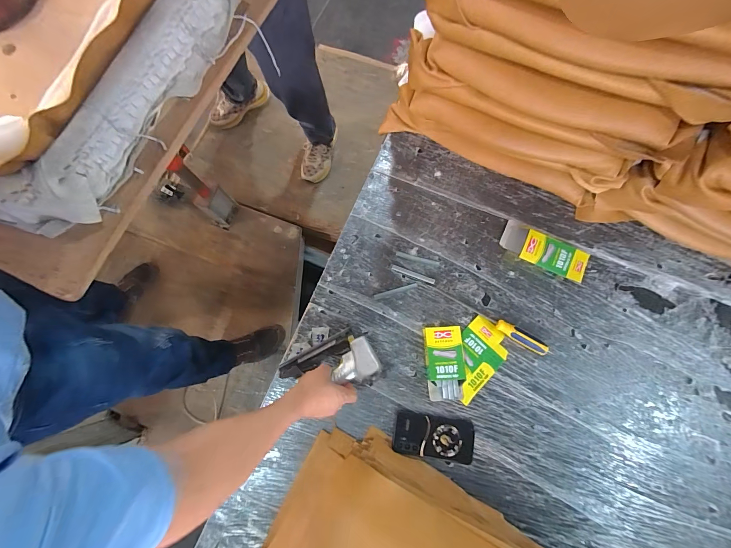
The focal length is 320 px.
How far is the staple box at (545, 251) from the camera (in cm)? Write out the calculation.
Edges: (502, 233), (586, 269)
Actual size ≈ 20.5 cm
Size in pixels = √((586 - 502)² + (269 - 233)²) = 91 px
Depth = focal length · actual size / size in pixels = 320 · 20.5 / 91 = 72.1 cm
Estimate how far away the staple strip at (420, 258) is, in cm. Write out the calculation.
Edges: (395, 253), (440, 264)
Actual size ≈ 10.6 cm
Size in pixels = √((440 - 395)² + (264 - 253)²) = 46 px
Depth = focal length · actual size / size in pixels = 320 · 10.6 / 46 = 73.7 cm
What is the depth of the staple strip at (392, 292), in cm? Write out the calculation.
Edges: (373, 298), (417, 284)
Actual size ≈ 10.6 cm
Size in pixels = √((417 - 373)² + (298 - 284)²) = 46 px
Depth = focal length · actual size / size in pixels = 320 · 10.6 / 46 = 73.7 cm
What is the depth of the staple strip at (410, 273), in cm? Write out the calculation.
Edges: (390, 267), (435, 283)
Actual size ≈ 10.9 cm
Size in pixels = √((435 - 390)² + (283 - 267)²) = 48 px
Depth = focal length · actual size / size in pixels = 320 · 10.9 / 48 = 72.7 cm
